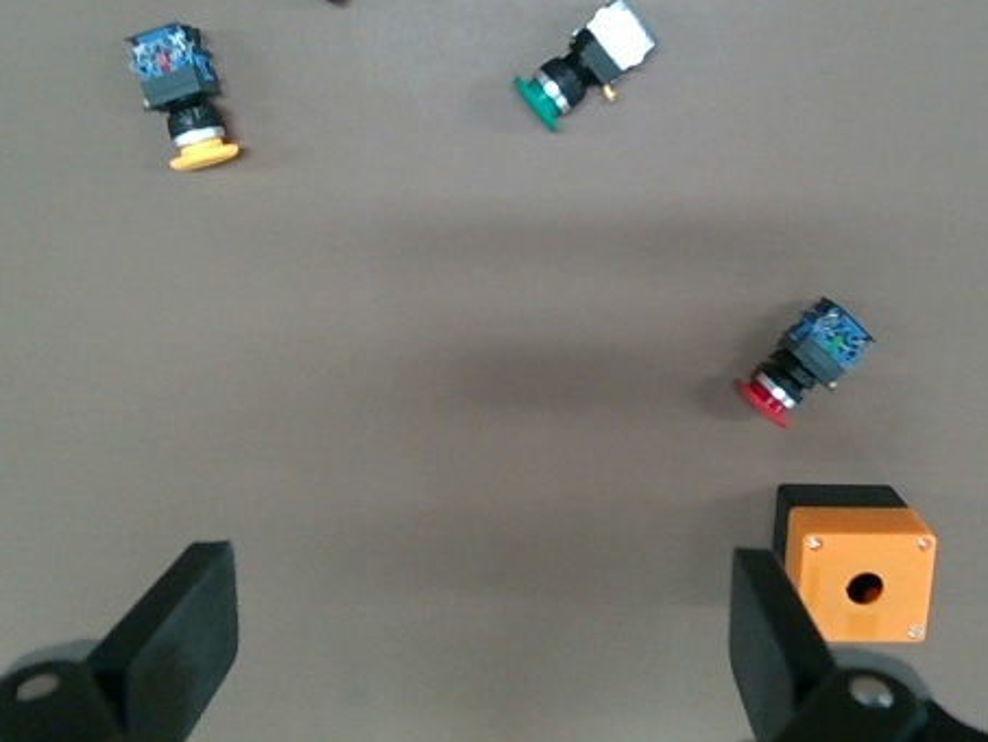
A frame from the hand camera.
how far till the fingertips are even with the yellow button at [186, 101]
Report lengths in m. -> The axial distance from the jaws to the yellow button at [186, 101] is 0.333 meters.
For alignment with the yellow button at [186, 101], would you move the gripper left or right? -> Relative to the end effector, the yellow button at [186, 101] falls on the left.
